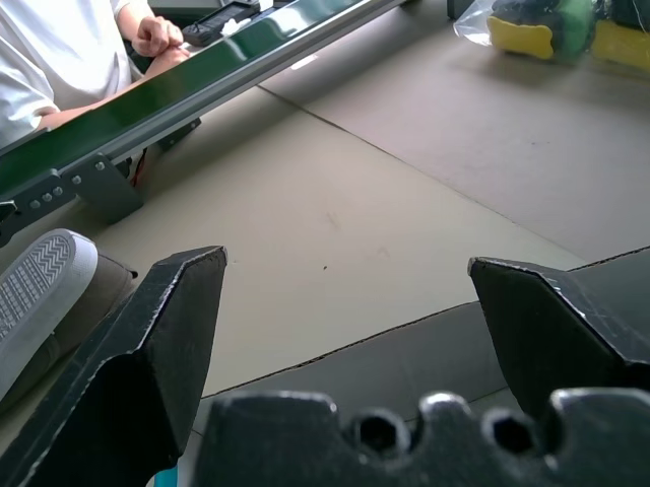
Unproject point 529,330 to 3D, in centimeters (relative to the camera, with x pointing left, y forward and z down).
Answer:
(-4.1, 7.7, 1.7)

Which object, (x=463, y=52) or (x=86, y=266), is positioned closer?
(x=86, y=266)

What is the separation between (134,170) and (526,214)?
39.6 cm

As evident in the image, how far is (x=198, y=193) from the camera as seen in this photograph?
39.4 centimetres

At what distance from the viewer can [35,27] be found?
0.695m

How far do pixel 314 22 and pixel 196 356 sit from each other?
0.412 metres

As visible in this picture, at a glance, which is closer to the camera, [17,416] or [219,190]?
[17,416]

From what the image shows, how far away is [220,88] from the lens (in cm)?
38.1

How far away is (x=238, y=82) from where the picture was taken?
38.7 cm

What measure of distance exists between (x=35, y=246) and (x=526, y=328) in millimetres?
334

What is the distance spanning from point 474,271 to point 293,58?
14.43 inches

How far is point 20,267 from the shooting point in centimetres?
28.5

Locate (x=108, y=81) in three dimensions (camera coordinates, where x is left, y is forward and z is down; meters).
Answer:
(0.447, 0.825, -0.337)

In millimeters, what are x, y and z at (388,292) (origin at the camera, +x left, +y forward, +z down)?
(-44, 261, 33)

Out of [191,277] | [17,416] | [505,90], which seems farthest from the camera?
[505,90]

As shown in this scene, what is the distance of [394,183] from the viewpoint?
32.8 centimetres

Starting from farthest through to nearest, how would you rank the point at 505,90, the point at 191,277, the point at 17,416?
the point at 505,90 → the point at 17,416 → the point at 191,277

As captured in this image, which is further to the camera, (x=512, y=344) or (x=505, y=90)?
(x=505, y=90)

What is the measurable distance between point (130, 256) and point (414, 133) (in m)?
0.282

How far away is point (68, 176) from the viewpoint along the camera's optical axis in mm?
348

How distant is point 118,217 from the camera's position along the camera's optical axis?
1.296ft

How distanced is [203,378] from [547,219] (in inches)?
10.10

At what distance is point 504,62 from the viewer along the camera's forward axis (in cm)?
39.6
